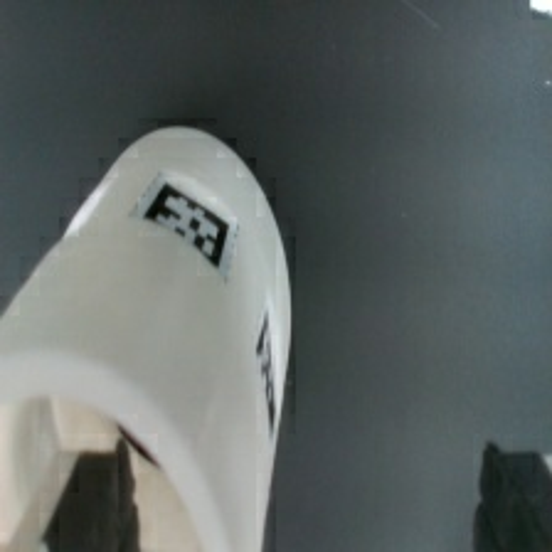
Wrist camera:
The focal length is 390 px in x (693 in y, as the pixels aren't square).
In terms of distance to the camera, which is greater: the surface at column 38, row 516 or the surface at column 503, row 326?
The surface at column 503, row 326

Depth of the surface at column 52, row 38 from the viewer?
15cm

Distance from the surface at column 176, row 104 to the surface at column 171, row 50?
1cm

